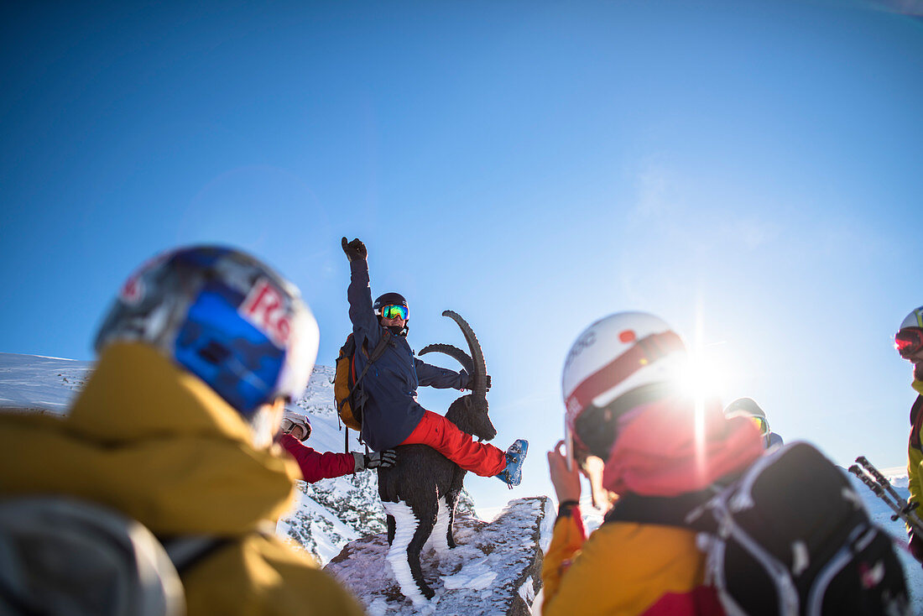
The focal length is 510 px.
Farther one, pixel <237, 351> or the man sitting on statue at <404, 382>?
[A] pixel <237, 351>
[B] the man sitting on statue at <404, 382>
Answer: B
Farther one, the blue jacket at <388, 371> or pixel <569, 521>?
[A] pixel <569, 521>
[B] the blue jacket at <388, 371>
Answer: B
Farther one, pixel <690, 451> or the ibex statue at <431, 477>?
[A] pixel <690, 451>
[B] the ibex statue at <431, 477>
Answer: B
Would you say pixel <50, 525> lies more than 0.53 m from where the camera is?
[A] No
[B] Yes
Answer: B
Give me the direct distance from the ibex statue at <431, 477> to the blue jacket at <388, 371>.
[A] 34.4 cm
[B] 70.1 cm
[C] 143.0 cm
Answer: B
